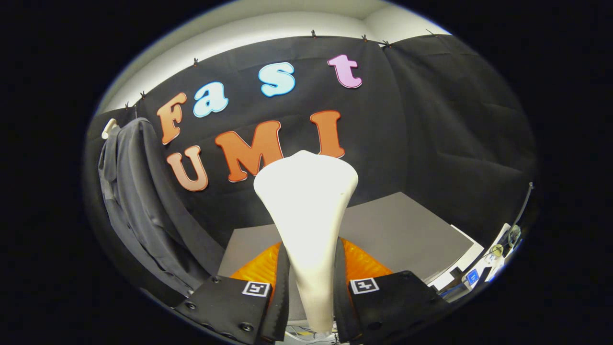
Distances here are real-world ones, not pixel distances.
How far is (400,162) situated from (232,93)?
124.6 centimetres

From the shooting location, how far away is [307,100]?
0.791m

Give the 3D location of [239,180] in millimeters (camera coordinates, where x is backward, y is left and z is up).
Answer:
(-892, 432, -11)

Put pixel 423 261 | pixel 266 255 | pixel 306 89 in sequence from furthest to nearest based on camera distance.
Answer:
pixel 306 89, pixel 423 261, pixel 266 255

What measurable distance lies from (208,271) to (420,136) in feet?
4.264

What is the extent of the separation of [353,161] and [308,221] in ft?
3.038

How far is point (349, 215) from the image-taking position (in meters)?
0.438

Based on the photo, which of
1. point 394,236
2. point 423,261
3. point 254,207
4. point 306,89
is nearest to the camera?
point 423,261

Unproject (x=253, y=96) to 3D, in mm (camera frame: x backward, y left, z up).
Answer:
(-725, 323, 534)

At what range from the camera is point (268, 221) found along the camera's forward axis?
102.4 centimetres

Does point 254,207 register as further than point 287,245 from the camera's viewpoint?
Yes

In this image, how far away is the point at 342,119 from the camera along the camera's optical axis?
869 mm

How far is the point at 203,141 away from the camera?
2.484 ft

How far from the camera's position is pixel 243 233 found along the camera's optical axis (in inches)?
16.44

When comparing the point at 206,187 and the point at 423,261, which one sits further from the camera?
the point at 206,187

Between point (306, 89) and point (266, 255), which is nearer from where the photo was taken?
point (266, 255)

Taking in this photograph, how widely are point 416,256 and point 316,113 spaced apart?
0.880 meters

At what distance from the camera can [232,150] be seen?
32.21 inches

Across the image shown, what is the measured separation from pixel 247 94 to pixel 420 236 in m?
1.030

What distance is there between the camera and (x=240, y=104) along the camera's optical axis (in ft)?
2.393

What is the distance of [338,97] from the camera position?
2.654 ft

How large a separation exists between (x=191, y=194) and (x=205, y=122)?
1.847ft

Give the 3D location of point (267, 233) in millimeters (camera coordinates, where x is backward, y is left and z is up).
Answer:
(-407, 120, -175)
